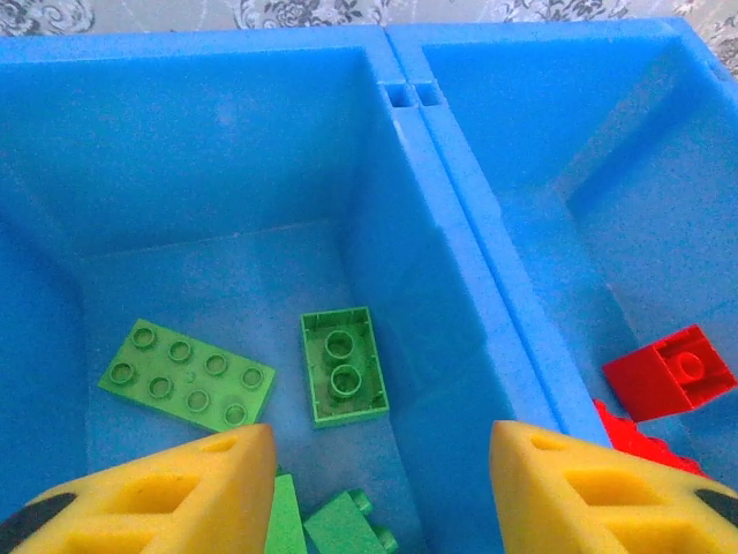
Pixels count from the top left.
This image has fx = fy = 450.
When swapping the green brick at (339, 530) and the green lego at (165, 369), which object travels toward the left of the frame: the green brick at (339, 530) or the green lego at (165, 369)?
the green brick

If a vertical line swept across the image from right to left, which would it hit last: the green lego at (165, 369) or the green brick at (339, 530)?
the green lego

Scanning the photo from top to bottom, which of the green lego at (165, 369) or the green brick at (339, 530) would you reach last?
the green brick

